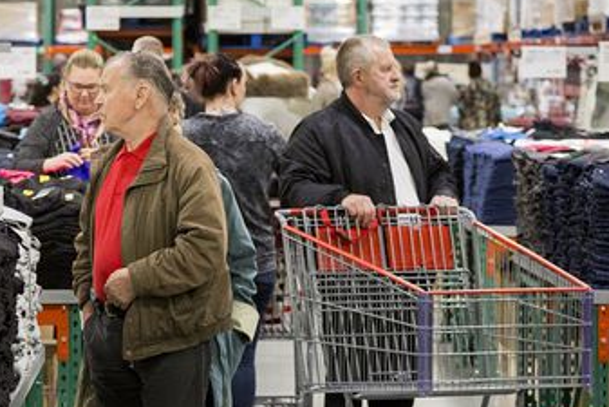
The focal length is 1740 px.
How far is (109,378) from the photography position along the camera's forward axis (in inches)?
214

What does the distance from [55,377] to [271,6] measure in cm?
796

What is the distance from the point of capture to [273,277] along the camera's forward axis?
25.4 ft

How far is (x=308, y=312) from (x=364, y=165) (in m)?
0.82

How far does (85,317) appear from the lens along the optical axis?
5499 mm

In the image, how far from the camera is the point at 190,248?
519cm

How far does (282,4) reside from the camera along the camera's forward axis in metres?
14.6

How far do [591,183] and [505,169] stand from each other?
314cm

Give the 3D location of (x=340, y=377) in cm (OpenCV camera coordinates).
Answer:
(13, 62, 627)

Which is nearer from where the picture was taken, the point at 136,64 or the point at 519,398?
the point at 136,64

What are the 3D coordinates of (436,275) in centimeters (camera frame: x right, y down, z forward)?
(50, 28, 670)

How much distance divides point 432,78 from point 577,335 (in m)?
14.3

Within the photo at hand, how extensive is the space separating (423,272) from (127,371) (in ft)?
5.21

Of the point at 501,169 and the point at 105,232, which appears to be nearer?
the point at 105,232

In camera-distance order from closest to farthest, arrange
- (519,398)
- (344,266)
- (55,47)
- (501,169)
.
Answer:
1. (344,266)
2. (519,398)
3. (501,169)
4. (55,47)

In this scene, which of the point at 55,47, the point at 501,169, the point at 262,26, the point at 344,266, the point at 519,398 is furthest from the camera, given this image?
the point at 55,47

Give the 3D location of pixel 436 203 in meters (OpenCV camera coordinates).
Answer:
(0.50, 0.00, 6.69)

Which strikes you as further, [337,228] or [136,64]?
[337,228]

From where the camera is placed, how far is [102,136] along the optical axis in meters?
7.71

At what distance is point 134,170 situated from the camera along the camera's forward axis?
213 inches

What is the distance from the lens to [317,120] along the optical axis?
22.9ft

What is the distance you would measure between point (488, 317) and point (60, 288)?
1.73m

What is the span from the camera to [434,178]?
23.2 feet
